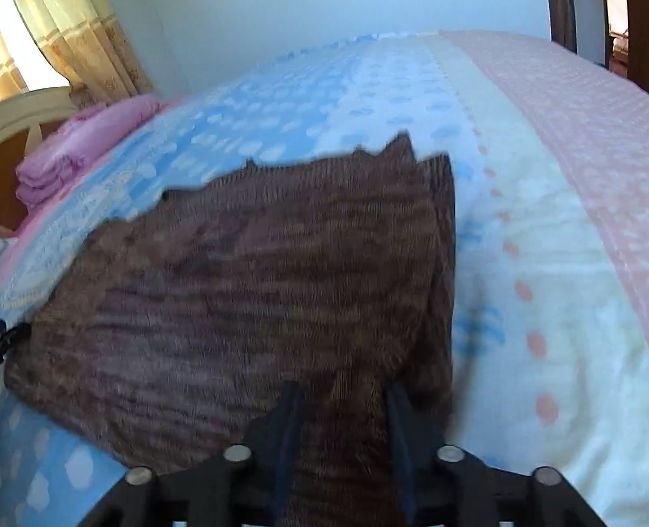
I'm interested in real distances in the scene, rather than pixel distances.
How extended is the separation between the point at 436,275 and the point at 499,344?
4.4cm

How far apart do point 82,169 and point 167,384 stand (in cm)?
103.8

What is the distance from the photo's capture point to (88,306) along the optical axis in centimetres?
24.5

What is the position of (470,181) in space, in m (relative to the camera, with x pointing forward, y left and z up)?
(0.221, -0.105, 0.062)

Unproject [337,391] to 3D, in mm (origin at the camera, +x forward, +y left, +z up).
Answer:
(126, -5, -51)

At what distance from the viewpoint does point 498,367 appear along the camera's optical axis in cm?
12.2

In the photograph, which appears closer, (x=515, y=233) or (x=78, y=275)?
(x=515, y=233)

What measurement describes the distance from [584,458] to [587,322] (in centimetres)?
6.7

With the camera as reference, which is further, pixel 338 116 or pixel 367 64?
pixel 367 64

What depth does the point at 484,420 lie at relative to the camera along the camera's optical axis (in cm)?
10.8

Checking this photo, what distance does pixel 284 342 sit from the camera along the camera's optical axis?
6.05 inches

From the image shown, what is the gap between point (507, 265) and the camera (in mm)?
159

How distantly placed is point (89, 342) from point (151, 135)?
0.68m

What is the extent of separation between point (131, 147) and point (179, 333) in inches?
30.06

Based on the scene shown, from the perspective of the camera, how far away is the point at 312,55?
90.5cm

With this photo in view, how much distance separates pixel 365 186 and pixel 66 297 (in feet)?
1.07

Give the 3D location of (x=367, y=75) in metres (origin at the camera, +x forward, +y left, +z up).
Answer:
(0.506, -0.069, 0.330)

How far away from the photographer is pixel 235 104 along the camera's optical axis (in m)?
0.62

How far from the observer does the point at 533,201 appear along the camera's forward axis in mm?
190

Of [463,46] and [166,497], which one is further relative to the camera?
[463,46]

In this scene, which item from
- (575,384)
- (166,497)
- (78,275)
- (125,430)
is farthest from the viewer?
(78,275)

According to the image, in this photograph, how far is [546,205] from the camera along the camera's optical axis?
0.18m

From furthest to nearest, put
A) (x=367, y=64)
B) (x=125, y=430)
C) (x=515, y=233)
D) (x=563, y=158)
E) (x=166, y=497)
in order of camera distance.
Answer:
(x=367, y=64), (x=563, y=158), (x=515, y=233), (x=125, y=430), (x=166, y=497)
